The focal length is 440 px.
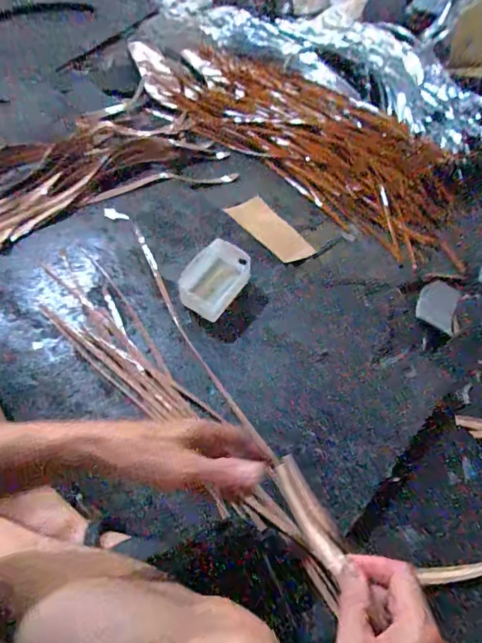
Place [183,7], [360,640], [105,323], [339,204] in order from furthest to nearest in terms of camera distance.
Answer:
[183,7] > [339,204] > [105,323] > [360,640]

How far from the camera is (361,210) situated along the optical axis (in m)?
0.77

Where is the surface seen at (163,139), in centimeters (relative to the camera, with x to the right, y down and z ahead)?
(-14.5, -33.7, 82.3)

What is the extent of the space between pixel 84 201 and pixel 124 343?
276mm

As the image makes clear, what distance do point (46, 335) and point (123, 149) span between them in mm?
380

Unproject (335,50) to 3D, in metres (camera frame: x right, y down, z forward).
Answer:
(0.205, -0.587, 0.959)

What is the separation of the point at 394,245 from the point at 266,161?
288 mm

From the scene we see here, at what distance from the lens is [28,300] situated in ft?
2.07

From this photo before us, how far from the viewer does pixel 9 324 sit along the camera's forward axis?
0.62m

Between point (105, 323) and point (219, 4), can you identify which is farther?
point (219, 4)

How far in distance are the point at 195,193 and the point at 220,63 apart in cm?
38.7

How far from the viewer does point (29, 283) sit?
2.123 feet

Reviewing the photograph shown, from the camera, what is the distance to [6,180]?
79.6 cm

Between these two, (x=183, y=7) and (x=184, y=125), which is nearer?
(x=184, y=125)

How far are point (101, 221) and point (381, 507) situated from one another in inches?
22.41

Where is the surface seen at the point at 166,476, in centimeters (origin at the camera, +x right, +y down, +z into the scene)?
(-5.8, 12.0, 34.2)

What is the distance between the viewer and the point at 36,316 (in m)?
0.62

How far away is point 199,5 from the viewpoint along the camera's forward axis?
1107mm

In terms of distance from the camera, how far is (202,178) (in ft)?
2.60

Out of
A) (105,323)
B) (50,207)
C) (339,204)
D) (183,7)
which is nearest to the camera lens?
(105,323)

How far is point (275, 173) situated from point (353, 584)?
67.6 centimetres

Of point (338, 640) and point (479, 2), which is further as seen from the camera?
point (479, 2)

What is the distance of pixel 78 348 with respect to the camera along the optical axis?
0.60 m
